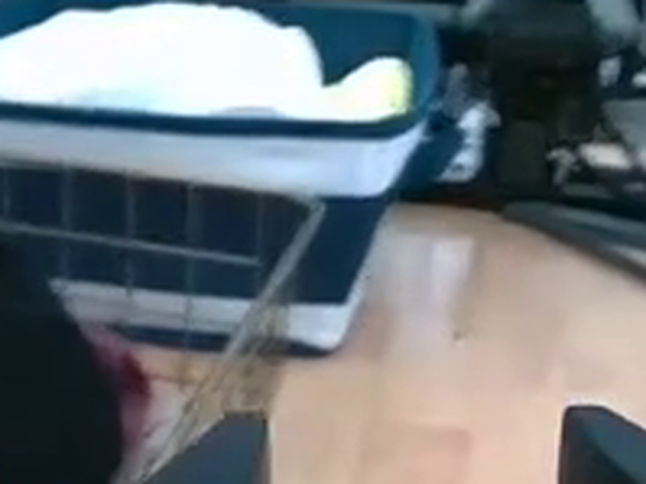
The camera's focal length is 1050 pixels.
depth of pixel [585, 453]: 9.7 centimetres.
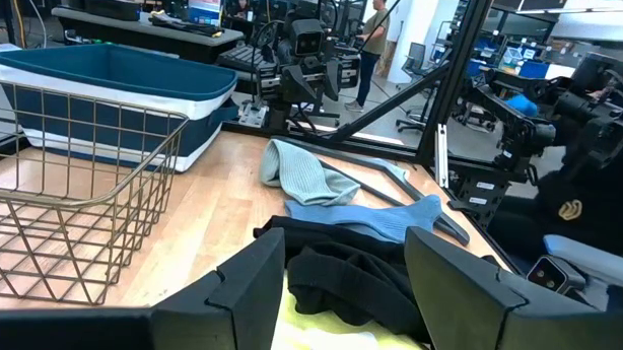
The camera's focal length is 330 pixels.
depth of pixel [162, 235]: 37.7 centimetres.
